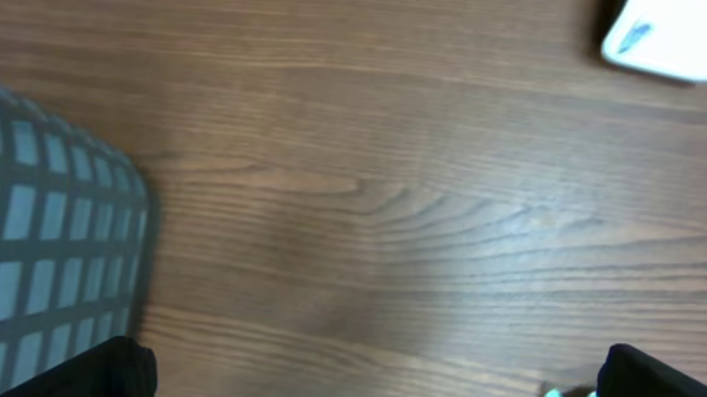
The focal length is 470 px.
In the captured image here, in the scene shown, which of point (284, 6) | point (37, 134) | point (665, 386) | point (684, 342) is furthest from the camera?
point (284, 6)

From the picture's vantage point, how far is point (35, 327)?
0.777ft

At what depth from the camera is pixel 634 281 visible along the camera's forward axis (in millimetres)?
337

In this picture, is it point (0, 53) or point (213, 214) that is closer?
point (213, 214)

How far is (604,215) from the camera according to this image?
345 millimetres

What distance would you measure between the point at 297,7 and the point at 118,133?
0.180 metres

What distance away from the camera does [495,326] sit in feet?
1.131

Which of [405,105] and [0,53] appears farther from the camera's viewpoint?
[0,53]

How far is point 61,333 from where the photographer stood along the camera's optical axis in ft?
0.845

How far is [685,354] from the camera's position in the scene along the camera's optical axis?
328mm

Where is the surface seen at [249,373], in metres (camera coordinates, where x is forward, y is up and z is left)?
(0.361, -0.133, 0.079)

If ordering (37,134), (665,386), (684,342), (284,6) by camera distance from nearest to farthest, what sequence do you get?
(665,386) → (37,134) → (684,342) → (284,6)

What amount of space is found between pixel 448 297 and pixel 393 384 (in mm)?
76

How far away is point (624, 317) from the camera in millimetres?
335

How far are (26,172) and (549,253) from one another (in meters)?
0.324

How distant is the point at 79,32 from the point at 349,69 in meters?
0.237

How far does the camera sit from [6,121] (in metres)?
0.210

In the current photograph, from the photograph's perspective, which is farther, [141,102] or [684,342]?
[141,102]

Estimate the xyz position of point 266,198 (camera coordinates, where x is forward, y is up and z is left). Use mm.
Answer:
(375, 0, 68)

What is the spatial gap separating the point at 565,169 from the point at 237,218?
25.5 centimetres

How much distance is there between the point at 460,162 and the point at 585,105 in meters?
0.106

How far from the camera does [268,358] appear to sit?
1.183ft

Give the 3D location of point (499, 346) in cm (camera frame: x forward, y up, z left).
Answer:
(34.3, -10.9, -10.8)
